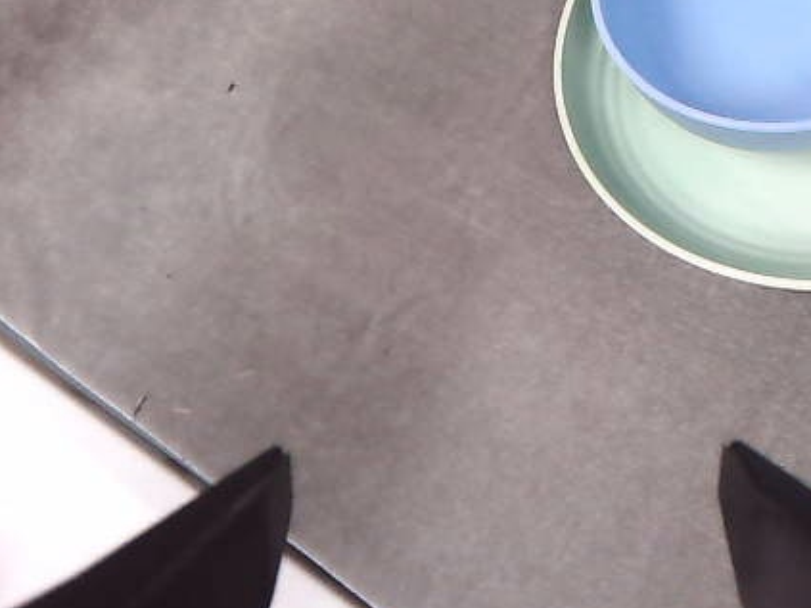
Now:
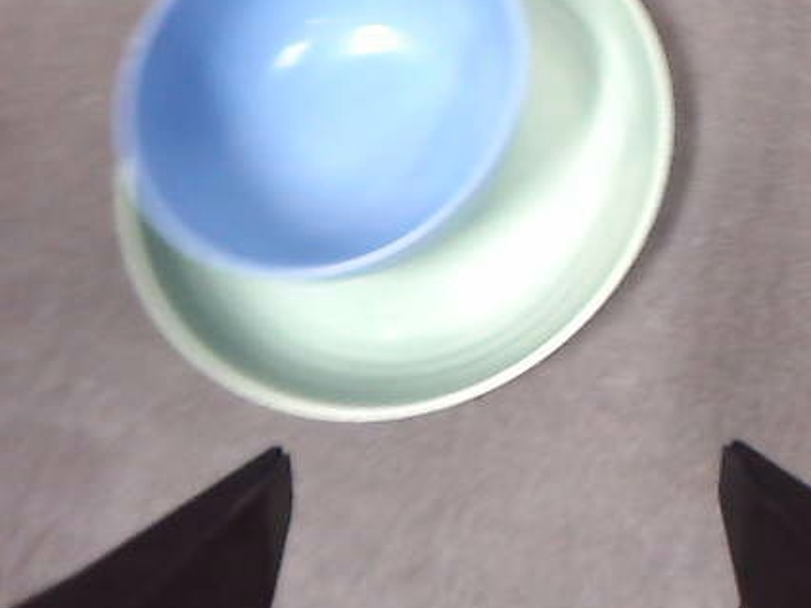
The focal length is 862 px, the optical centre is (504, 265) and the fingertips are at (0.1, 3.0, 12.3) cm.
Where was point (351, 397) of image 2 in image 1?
[714, 256]
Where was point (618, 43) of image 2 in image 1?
out of view
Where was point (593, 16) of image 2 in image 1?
out of view
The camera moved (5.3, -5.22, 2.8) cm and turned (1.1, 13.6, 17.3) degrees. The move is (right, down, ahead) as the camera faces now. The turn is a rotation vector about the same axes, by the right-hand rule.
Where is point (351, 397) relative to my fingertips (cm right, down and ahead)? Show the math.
Match in image 1: (714, 256)
Lens distortion: small
With the camera's turn undone = (714, 256) rotated by (-1.1, -13.6, -17.3) degrees = (499, 242)
Parallax in y = 242 - 397 = -155 px
Pixels from centre = 242 - 265 = -23 px
Depth = (focal length * move down - pixels from centre * move ahead) / parallax = (862 * (-5.22) - (-23) * 2.8) / (-155) = (-4499.64 - (-64.4)) / (-155) = -4435.24 / (-155) = 28.6 cm
Right of the camera = (x - centre x) * depth / focal length = (351 - 504) * 28.6 / 862 = -5.1 cm
Down from the camera = (y - centre y) * depth / focal length = (397 - 265) * 28.6 / 862 = 4.4 cm
Offset = (right, down, depth) - fingertips = (-5.1, 4.4, 28.6) - (0.1, 3.0, 12.3) = (-5.2, 1.4, 16.3) cm
Is that point where the fingertips would close? no
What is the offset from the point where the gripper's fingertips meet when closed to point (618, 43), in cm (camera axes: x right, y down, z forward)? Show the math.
Match in image 1: out of view, so can't triangulate
Estimated depth: about 32.2 cm
Right of the camera = (x - centre x) * depth / focal length = (618 - 504) * 32.2 / 862 = 4.3 cm
Down from the camera = (y - centre y) * depth / focal length = (43 - 265) * 32.2 / 862 = -8.3 cm
Offset = (right, down, depth) - fingertips = (4.3, -8.3, 32.2) - (0.1, 3.0, 12.3) = (4.2, -11.3, 19.9) cm
Is that point where the fingertips would close? no
